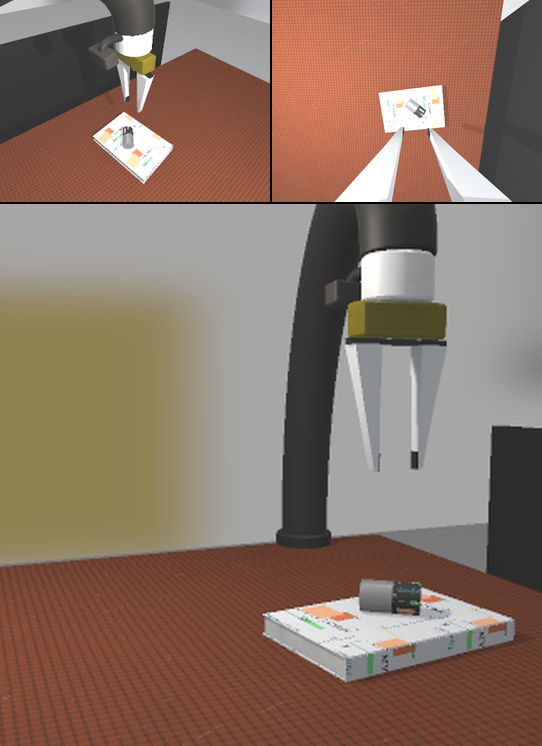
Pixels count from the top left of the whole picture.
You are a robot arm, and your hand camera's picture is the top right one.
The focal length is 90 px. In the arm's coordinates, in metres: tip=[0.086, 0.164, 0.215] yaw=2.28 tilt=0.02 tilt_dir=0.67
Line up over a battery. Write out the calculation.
Battery: at (415, 108)
Spot straight below the gripper: (414, 112)
Offset right in the picture ≈ 0.005 m
Offset up in the picture ≈ 0.015 m
Picture right, in the arm's axes = (cos(yaw), sin(yaw)) = (cos(2.28), sin(2.28)) = (-0.651, 0.759)
Picture up, in the arm's axes = (-sin(yaw), cos(yaw)) = (-0.759, -0.651)
Move = offset right * picture right + offset up * picture up = 0.005 * (-0.651, 0.759) + 0.015 * (-0.759, -0.651) = (-0.015, -0.006) m
Goal = tip + move = (0.086, 0.164) + (-0.015, -0.006) = (0.071, 0.158) m
Length of the move = sqrt((-0.015)^2 + (-0.006)^2) = 0.016 m
Lined up already (within 0.02 m)? 0.016 < 0.02, so yes
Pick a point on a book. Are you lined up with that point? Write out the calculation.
Book: at (406, 117)
Spot straight below the gripper: (414, 112)
Offset right in the picture ≈ -0.023 m
Offset up in the picture ≈ -0.028 m
Picture right, in the arm's axes = (cos(yaw), sin(yaw)) = (cos(2.28), sin(2.28)) = (-0.651, 0.759)
Picture up, in the arm's axes = (-sin(yaw), cos(yaw)) = (-0.759, -0.651)
Move = offset right * picture right + offset up * picture up = -0.023 * (-0.651, 0.759) + (-0.028) * (-0.759, -0.651) = (0.036, 0.001) m
Goal = tip + move = (0.086, 0.164) + (0.036, 0.001) = (0.122, 0.165) m
Length of the move = sqrt(0.036^2 + 0.001^2) = 0.036 m
Lined up (within 0.02 m)? 0.036 >= 0.02, so no
